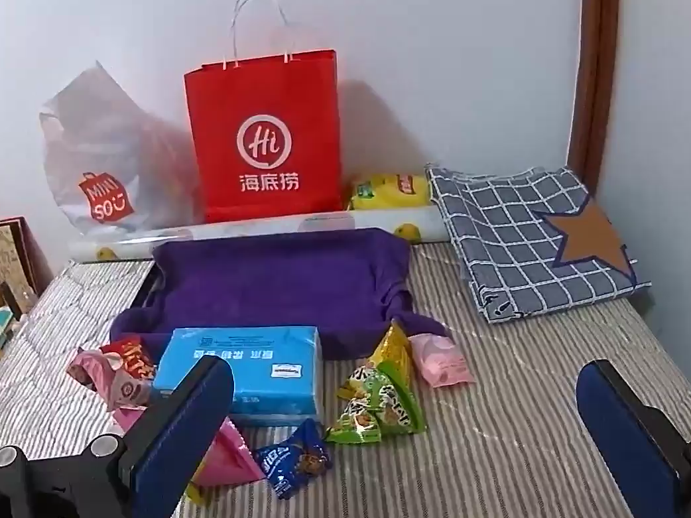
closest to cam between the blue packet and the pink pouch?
blue packet
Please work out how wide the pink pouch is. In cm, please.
4.8
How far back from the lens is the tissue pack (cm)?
32.3
